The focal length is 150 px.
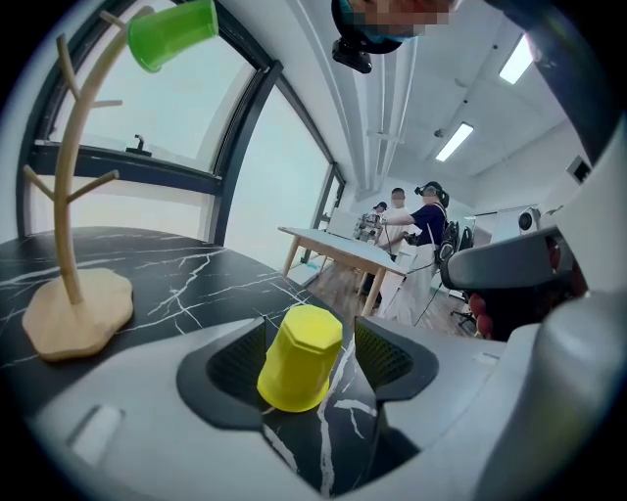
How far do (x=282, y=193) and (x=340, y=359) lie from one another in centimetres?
138.8

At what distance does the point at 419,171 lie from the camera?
3.164 m

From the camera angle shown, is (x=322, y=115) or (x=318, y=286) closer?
(x=322, y=115)

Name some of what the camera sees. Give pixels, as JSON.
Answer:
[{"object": "yellow cup", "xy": [301, 357]}, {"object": "green cup", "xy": [174, 32]}, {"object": "wooden mug tree", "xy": [69, 226]}]

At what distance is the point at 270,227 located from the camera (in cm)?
136.9

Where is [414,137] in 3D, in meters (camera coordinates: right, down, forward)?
(2.254, -2.416, 2.431)

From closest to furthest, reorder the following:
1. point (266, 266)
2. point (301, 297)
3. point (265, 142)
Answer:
point (301, 297), point (266, 266), point (265, 142)

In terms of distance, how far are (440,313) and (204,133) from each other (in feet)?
12.892

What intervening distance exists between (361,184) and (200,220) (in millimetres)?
3520

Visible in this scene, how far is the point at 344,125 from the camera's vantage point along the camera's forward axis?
1223 millimetres

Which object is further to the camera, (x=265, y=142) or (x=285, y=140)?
(x=285, y=140)

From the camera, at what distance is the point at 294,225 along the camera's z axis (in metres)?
1.792

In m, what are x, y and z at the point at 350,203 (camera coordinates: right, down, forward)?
(0.821, -0.955, 3.100)

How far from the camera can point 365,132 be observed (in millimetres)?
1439

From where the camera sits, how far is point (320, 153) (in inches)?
68.60

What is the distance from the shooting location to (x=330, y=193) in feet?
8.442

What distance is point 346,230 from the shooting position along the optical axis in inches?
56.18

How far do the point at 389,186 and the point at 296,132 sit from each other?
320.9 cm
